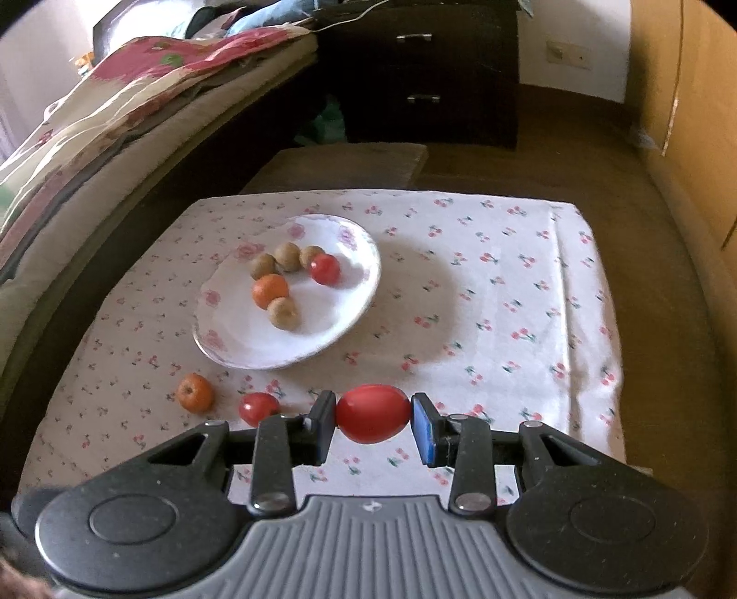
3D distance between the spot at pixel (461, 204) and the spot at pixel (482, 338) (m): 0.167
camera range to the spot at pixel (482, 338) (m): 0.258
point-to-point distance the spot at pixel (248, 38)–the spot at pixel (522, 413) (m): 0.897
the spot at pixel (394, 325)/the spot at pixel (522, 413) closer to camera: spot at pixel (522, 413)
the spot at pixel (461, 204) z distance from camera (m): 0.350
